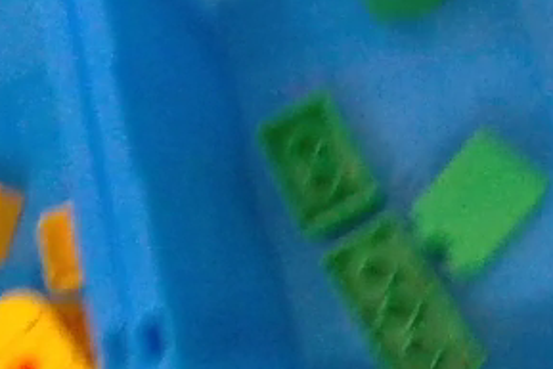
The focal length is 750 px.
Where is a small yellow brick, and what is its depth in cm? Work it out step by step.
Pixel: (56, 228)
Opposite edges: (51, 212), (66, 292)
Size in pixels = sqrt((66 - 51)^2 + (292 - 212)^2) = 81 px
Actual size: about 3.4 cm
Depth = focal length * actual size / size in pixels = 750 * 3.4 / 81 = 31.5 cm
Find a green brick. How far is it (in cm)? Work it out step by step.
Pixel: (328, 186)
Opposite edges: (287, 109), (347, 224)
Size in pixels = sqrt((347 - 287)^2 + (224 - 109)^2) = 130 px
Actual size: about 5.3 cm
Depth = focal length * actual size / size in pixels = 750 * 5.3 / 130 = 30.6 cm
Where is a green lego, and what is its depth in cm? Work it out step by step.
Pixel: (418, 333)
Opposite edges: (365, 334), (443, 286)
Size in pixels = sqrt((443 - 365)^2 + (334 - 286)^2) = 92 px
Actual size: about 3.4 cm
Depth = focal length * actual size / size in pixels = 750 * 3.4 / 92 = 27.7 cm
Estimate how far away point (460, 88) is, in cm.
30.8
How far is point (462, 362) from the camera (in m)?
0.27
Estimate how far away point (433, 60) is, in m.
0.31
